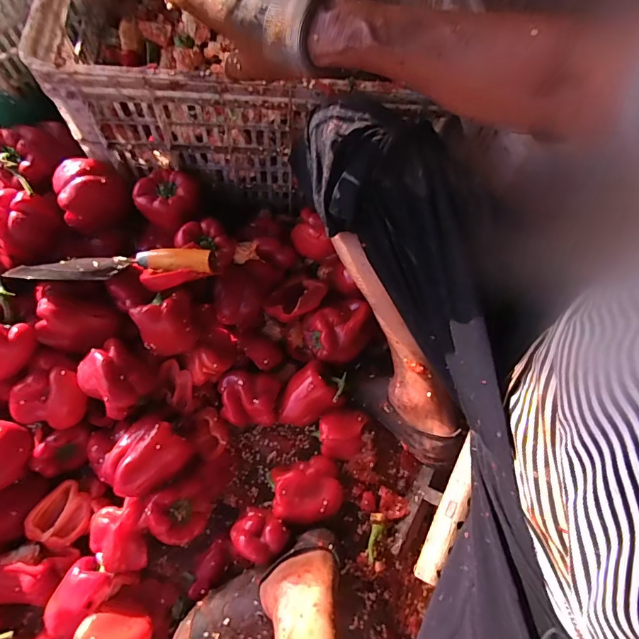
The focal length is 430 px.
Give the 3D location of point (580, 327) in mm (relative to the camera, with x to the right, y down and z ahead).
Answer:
(170, 5, 279)

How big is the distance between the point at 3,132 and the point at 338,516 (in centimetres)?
70.1

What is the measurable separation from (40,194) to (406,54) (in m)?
0.528

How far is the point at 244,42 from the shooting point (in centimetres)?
35.0

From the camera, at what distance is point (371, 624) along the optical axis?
55.7 cm

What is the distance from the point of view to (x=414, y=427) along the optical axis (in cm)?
55.9

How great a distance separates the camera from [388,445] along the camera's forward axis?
65.1cm

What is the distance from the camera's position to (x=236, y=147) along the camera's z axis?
58.3 cm

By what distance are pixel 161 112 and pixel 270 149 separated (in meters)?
0.145

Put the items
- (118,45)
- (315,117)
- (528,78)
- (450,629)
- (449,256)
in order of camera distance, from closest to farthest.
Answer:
(528,78), (450,629), (449,256), (315,117), (118,45)

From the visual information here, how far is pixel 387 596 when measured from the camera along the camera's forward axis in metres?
0.574

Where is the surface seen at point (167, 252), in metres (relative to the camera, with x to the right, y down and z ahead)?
(-0.198, -0.087, 0.556)

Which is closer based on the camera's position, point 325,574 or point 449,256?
point 449,256

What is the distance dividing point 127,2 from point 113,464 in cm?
72.6

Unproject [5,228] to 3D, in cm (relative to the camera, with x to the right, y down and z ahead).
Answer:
(-40.9, -11.9, 55.6)

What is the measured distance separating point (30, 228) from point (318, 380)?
1.429 ft

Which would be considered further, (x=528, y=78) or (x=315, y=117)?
(x=315, y=117)

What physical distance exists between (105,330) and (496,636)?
0.543 m

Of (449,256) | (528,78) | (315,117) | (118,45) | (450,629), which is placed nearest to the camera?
(528,78)

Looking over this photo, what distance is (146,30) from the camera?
0.609 metres

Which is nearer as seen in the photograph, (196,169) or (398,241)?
(398,241)

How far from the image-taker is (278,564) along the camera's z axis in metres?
0.522

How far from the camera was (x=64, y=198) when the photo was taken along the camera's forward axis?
0.567 meters
